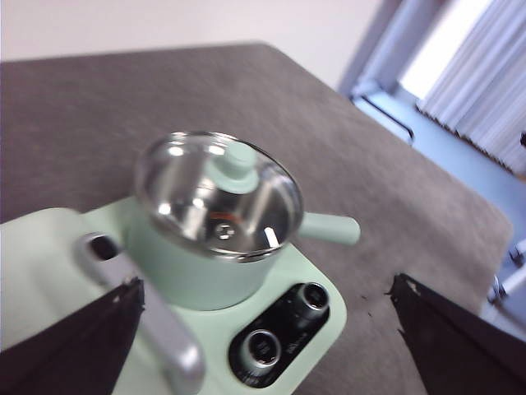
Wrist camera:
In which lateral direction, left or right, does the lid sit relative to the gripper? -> left
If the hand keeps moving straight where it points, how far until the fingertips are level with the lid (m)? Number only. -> 0.198
